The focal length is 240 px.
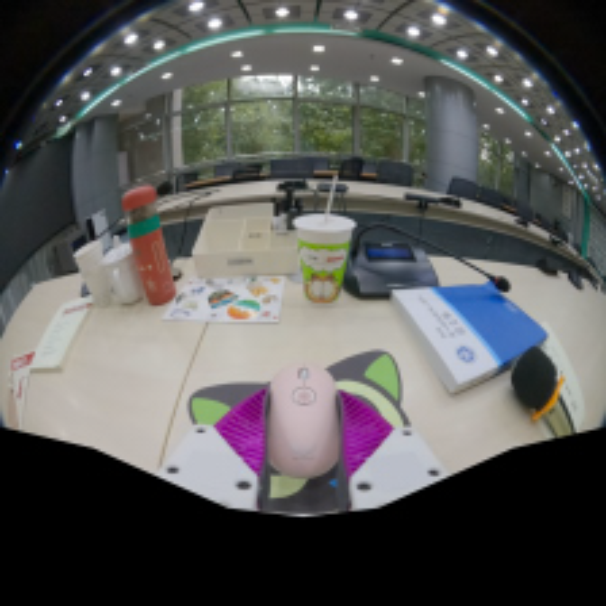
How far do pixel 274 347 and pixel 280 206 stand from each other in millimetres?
318

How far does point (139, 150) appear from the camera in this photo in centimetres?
334.5

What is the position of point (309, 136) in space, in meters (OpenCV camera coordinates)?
(0.133, -3.454, 4.054)

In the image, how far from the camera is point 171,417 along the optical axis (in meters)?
0.21

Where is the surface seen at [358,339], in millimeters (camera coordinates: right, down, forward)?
(78, 53, 326)

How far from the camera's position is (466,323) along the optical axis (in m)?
0.30

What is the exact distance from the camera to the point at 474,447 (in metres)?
0.17

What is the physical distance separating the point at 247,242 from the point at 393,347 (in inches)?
13.61

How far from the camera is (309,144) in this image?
13.651 feet

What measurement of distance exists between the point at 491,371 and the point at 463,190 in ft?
11.46

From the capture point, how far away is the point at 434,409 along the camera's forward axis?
0.22 meters

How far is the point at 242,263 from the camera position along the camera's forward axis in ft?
1.51

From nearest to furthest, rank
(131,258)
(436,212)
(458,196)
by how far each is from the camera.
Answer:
(131,258)
(436,212)
(458,196)

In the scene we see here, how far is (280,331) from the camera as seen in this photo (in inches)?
13.38

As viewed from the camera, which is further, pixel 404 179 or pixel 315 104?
pixel 315 104

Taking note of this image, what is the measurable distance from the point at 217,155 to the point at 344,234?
513.0 cm

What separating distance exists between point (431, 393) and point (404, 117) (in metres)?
5.91

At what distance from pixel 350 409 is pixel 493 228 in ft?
7.33

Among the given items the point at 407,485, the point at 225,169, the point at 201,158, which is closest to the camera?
the point at 407,485

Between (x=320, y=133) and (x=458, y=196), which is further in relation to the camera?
(x=320, y=133)

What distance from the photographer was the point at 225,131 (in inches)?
147.72

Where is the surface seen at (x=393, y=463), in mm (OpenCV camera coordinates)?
(36, 64, 72)

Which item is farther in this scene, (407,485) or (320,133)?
(320,133)
